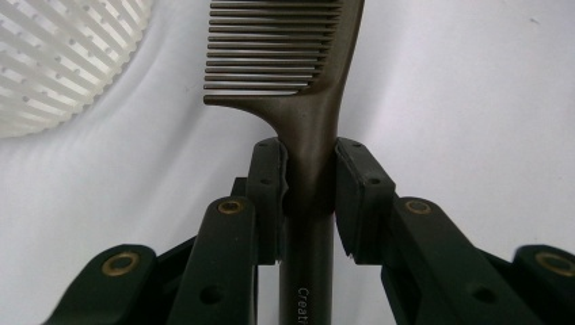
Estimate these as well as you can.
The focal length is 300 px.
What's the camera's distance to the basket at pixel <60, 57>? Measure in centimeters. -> Roughly 10.9 cm from the viewpoint.
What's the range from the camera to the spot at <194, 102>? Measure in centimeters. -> Its depth is about 14.3 cm.
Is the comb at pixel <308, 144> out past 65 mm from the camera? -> Yep
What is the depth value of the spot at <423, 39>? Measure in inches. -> Around 6.0 in.
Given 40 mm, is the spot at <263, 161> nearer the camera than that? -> Nope
